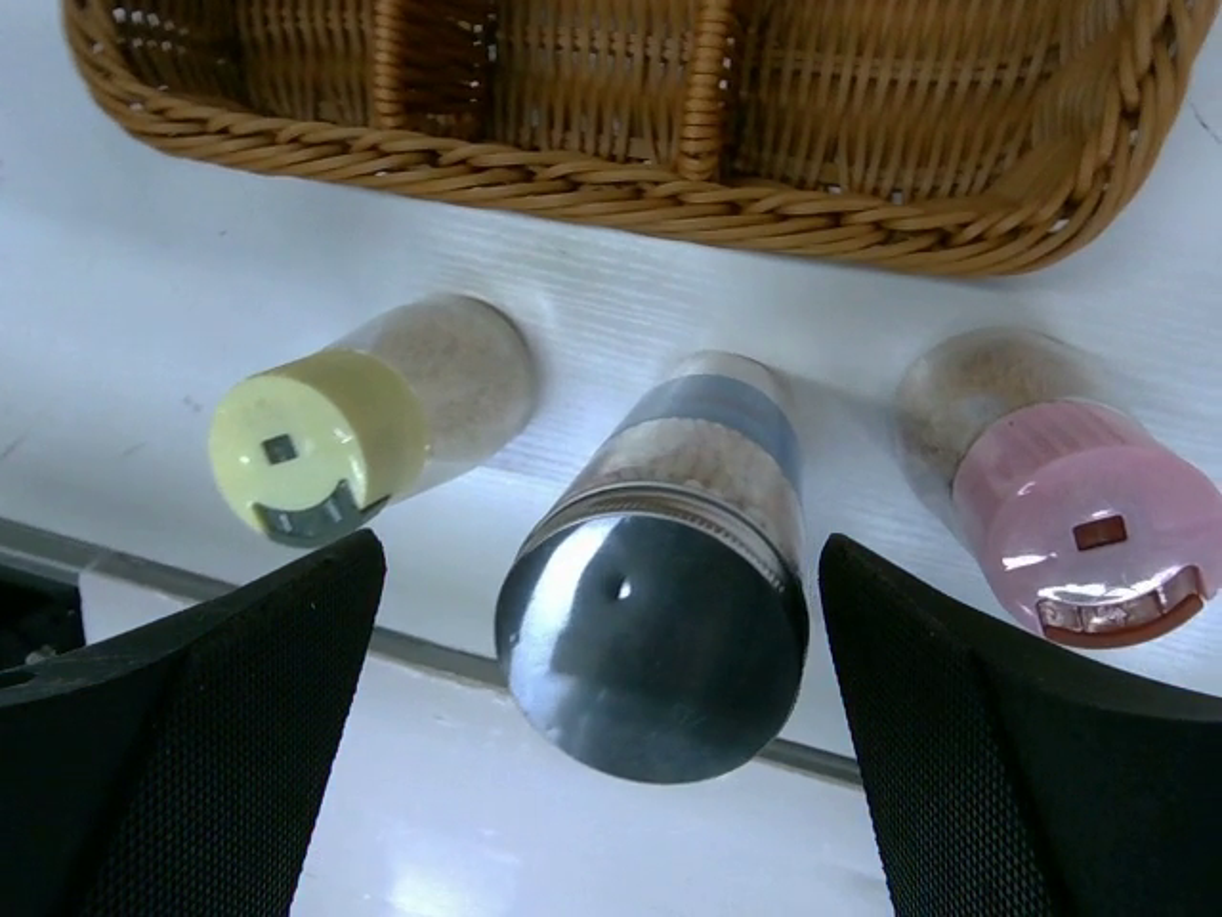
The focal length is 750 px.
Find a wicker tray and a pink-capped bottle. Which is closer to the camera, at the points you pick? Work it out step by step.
Wicker tray: pixel (909, 134), depth ≈ 22.2 cm
Pink-capped bottle: pixel (1089, 524), depth ≈ 15.0 cm
Compare the depths: 15.0 < 22.2
Closer to the camera: pink-capped bottle
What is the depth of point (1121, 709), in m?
0.06
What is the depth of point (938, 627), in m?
0.10
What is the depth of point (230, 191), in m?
0.28
